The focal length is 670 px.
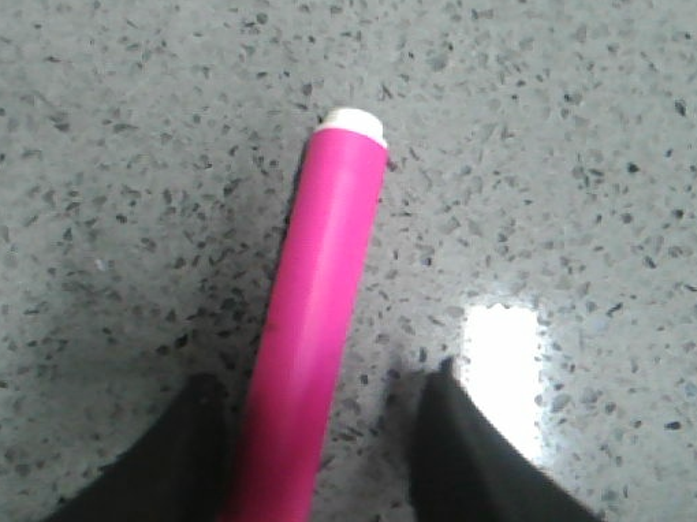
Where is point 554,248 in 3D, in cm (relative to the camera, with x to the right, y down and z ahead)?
(4.1, -0.3, 13.5)

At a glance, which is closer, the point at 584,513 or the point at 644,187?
the point at 584,513

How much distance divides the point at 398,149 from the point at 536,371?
51 millimetres

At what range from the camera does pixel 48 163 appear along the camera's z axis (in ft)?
0.45

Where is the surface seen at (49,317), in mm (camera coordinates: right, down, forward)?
(-59, 11, 133)

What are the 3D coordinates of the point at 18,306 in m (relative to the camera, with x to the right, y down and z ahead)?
(-0.066, 0.009, 0.133)

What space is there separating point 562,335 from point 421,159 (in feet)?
0.14

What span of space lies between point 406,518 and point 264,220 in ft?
0.21

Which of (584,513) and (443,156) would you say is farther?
(443,156)

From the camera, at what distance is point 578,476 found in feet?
0.42

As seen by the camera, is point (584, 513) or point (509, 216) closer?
point (584, 513)

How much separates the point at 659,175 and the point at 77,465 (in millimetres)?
127

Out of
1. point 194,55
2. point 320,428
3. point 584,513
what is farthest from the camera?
point 194,55

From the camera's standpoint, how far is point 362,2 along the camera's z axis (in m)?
0.14

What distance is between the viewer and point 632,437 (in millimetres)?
130

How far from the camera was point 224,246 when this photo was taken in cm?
13.5

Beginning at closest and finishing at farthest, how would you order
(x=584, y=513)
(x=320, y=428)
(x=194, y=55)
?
(x=584, y=513)
(x=320, y=428)
(x=194, y=55)

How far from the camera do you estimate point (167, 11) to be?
143 millimetres

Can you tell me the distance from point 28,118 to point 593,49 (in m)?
0.12

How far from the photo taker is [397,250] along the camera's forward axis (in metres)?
0.14

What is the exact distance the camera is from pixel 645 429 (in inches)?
5.13

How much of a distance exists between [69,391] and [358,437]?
57 millimetres

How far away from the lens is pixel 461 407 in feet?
0.33
